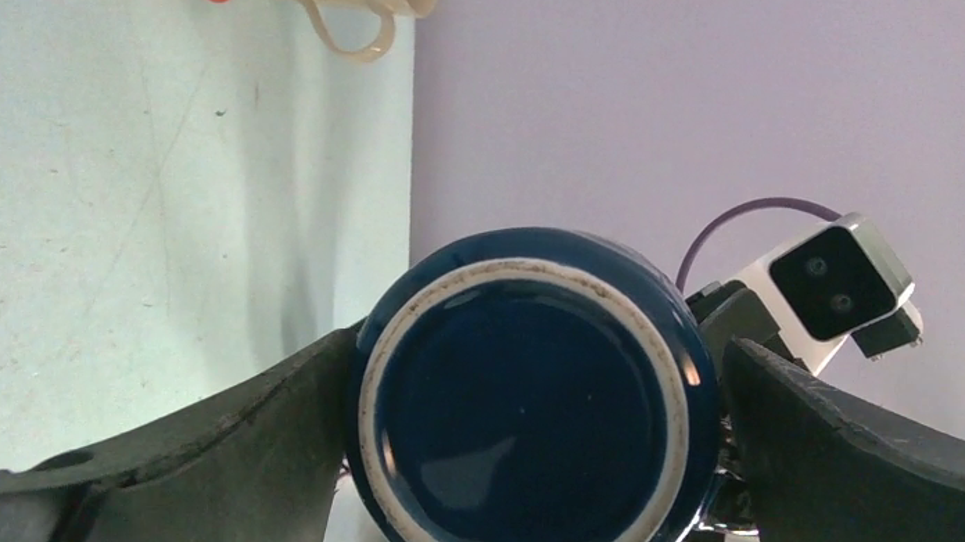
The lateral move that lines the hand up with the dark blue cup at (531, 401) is 0.3 cm left.
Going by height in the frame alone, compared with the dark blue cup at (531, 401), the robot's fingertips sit higher.
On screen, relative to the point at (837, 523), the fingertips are higher.
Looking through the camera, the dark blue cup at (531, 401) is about 11.5 cm away.
